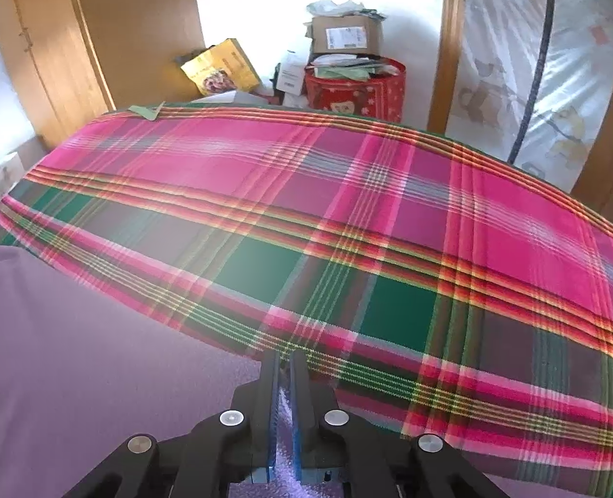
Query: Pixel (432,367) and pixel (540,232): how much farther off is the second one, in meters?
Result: ~0.055 m.
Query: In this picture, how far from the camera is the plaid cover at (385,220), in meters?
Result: ~0.182 m.
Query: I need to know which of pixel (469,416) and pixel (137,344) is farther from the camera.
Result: Pixel (137,344).
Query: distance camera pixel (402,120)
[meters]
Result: ~1.039 m.
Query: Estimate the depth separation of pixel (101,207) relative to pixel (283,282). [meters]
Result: ~0.055 m.
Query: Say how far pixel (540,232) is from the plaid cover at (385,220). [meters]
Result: ~0.130 m.
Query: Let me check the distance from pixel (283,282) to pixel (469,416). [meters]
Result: ~0.114 m.
